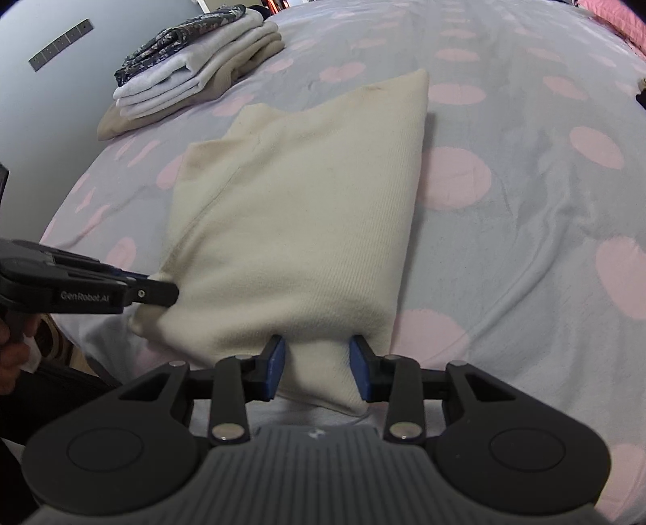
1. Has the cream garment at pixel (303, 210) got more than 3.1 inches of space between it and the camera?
Yep.
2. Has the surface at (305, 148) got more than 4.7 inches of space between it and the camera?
Yep.
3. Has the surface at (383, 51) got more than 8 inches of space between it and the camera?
Yep.
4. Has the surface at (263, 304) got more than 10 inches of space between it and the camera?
Nope.
